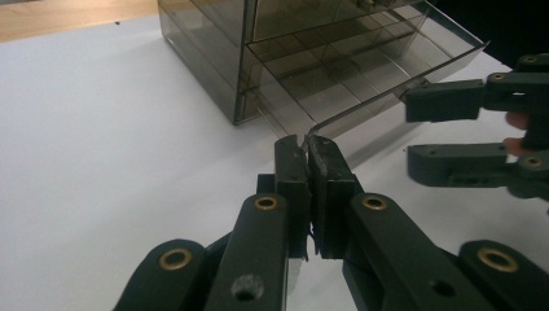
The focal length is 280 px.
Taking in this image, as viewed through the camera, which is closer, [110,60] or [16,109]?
[16,109]

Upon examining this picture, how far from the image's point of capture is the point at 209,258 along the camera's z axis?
63mm

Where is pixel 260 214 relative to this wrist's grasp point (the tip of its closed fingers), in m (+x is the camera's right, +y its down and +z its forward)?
(-0.013, 0.013, -0.042)

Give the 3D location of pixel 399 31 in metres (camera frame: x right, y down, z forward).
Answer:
(0.129, -0.129, 0.290)

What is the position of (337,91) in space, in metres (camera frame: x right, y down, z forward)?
(0.061, -0.062, 0.273)

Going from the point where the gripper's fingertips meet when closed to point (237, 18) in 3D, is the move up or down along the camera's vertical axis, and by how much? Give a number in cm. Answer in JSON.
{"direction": "up", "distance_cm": 8.0}

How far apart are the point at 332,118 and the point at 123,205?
0.137 m

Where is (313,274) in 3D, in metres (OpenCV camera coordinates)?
(0.024, 0.071, 0.169)

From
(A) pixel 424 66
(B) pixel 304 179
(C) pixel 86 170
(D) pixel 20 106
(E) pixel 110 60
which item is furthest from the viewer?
(A) pixel 424 66

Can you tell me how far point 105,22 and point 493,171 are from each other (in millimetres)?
346

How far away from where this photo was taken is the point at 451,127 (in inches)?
10.87

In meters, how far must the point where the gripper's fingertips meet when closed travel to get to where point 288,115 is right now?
0.066

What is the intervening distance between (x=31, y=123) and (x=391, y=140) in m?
0.281

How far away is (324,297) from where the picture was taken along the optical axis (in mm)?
162

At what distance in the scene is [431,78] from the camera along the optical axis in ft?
0.756

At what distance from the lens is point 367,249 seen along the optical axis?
6.4 centimetres

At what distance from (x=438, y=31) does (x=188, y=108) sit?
0.256m

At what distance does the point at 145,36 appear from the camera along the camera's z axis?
276mm

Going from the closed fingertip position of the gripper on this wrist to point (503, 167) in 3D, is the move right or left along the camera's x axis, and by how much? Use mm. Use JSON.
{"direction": "right", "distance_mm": 92}

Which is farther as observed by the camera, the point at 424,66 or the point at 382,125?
the point at 424,66

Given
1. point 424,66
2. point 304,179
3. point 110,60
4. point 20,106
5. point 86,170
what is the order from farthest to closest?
point 424,66 → point 110,60 → point 20,106 → point 86,170 → point 304,179

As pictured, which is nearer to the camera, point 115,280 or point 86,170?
point 115,280

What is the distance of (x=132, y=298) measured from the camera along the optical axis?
49 mm

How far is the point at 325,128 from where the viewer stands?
16.2 centimetres

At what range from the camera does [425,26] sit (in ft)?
0.945

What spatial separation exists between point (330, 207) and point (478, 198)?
211 mm
